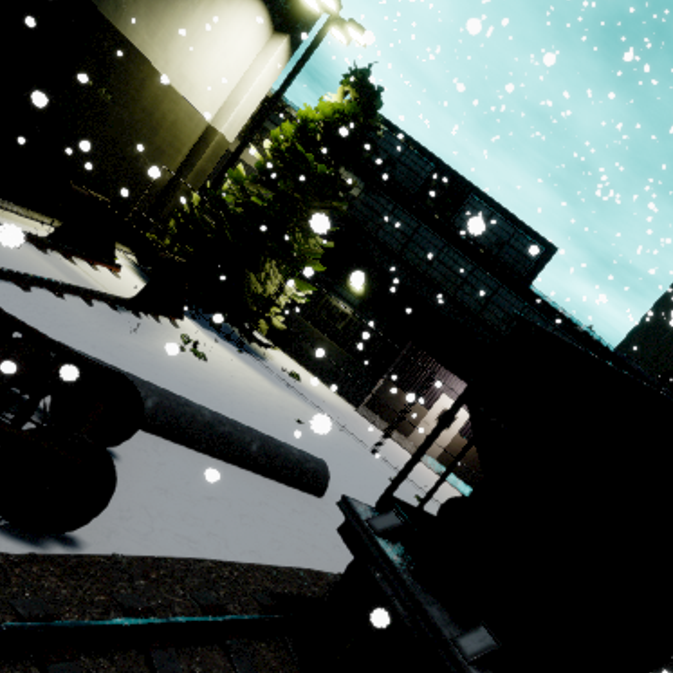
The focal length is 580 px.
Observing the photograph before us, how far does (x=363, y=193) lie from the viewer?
76.2 ft

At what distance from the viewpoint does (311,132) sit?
19817 millimetres

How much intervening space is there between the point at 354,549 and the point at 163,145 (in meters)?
16.4

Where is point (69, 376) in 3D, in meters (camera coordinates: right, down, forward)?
(-2.79, 0.46, 6.42)

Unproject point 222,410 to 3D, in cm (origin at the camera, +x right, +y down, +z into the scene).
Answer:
(-228, 157, 1203)

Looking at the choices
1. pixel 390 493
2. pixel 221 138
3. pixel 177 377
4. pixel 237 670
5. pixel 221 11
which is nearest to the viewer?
pixel 237 670

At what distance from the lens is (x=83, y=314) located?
11647 mm

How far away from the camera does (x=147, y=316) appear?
13.4m

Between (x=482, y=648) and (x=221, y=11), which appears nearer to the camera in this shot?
(x=482, y=648)

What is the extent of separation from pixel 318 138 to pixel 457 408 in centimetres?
1426

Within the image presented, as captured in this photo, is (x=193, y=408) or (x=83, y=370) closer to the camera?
(x=83, y=370)

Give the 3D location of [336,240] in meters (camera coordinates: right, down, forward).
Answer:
(0.10, -3.63, 23.20)

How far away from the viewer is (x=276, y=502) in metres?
9.50

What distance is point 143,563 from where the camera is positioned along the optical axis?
5.91 m

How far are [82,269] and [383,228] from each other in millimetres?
11940

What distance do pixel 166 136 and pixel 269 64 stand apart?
427 centimetres

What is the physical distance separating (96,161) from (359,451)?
10968 millimetres

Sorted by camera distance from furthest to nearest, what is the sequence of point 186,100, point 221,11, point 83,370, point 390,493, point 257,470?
point 186,100
point 221,11
point 257,470
point 83,370
point 390,493

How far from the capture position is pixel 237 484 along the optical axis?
918 centimetres

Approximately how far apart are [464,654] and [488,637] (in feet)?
0.92

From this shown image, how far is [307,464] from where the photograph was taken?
10.8 meters

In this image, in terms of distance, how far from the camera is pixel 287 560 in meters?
7.93

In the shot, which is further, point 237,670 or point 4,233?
point 237,670
